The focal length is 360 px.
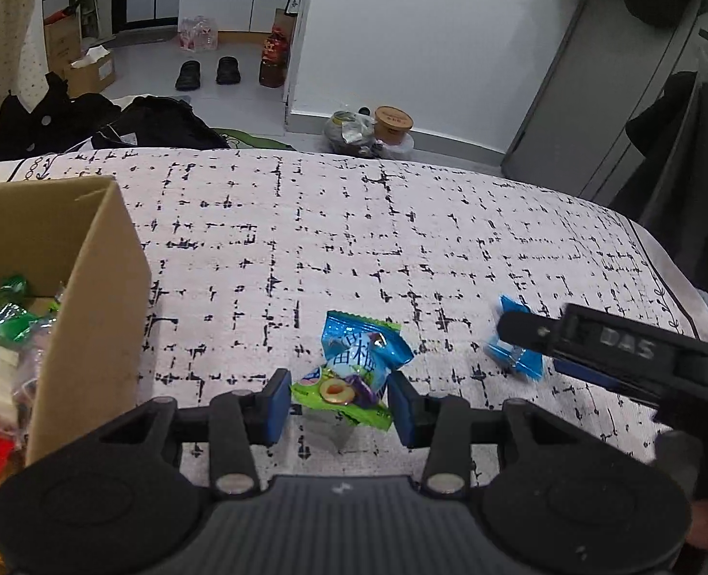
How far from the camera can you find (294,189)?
305mm

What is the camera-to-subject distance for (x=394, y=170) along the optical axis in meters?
0.34

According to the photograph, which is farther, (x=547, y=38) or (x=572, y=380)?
(x=547, y=38)

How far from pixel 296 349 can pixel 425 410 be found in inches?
4.86

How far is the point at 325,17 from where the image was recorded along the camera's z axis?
35.90 inches

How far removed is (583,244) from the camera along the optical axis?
13.84 inches

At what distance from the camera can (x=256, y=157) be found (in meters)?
0.32

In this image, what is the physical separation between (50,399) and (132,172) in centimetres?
26.5

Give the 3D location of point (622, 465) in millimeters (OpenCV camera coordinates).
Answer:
(58, 37, 53)

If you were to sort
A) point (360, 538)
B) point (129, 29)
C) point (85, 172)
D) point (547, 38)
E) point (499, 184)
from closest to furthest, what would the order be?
point (360, 538) < point (85, 172) < point (499, 184) < point (547, 38) < point (129, 29)

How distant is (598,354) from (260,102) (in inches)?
60.47

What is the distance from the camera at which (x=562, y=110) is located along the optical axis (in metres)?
1.06

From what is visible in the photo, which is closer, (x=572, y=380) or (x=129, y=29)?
(x=572, y=380)

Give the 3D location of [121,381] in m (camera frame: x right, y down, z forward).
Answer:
(-0.110, 0.044, 0.141)

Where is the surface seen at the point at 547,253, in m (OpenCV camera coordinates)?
(0.191, -0.034, 0.318)

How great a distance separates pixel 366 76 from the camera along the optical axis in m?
1.11

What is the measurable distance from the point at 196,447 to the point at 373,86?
50.29 inches

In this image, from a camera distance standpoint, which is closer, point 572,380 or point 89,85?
point 572,380

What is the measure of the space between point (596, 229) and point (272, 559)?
474mm

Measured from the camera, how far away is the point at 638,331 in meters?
0.10

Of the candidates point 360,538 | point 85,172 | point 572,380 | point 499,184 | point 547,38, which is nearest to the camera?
point 360,538

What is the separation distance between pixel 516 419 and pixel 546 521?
41mm

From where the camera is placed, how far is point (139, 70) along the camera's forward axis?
1.43 metres
